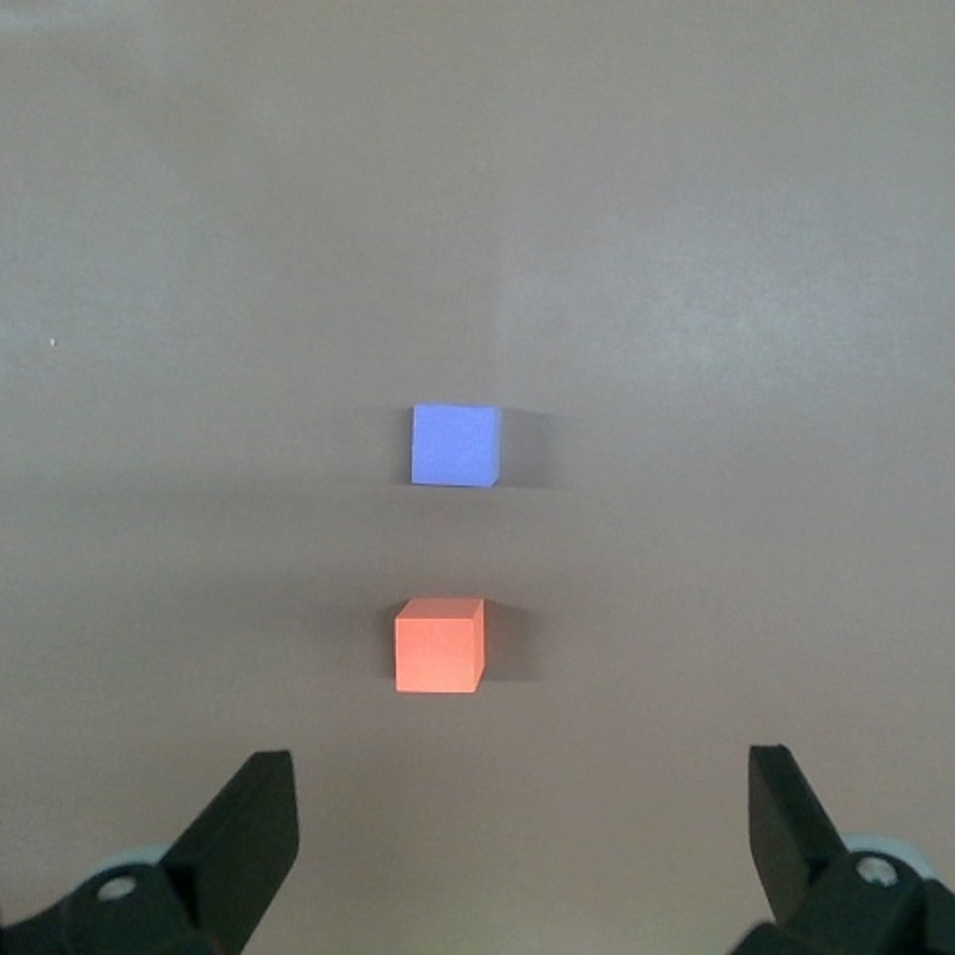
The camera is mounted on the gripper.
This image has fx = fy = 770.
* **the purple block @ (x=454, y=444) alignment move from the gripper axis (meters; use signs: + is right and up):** [-0.07, 0.04]
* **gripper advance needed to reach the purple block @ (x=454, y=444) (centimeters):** 42
